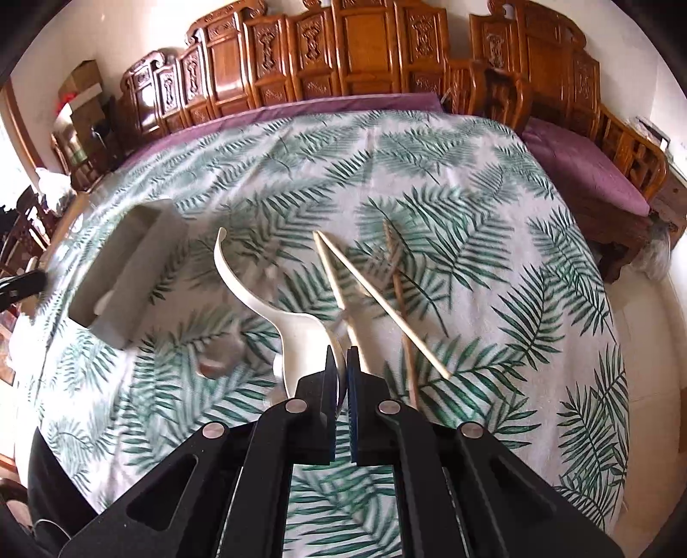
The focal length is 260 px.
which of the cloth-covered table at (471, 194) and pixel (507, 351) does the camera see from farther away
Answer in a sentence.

Between the cloth-covered table at (471, 194) and pixel (507, 351), the greater distance from the camera belongs to the cloth-covered table at (471, 194).

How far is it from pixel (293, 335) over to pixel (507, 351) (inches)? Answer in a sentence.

Pixel (293, 335) and pixel (507, 351) are 6.6 inches apart.

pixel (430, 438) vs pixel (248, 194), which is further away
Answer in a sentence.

Depth comparison of pixel (430, 438) and pixel (248, 194): the farther is pixel (248, 194).

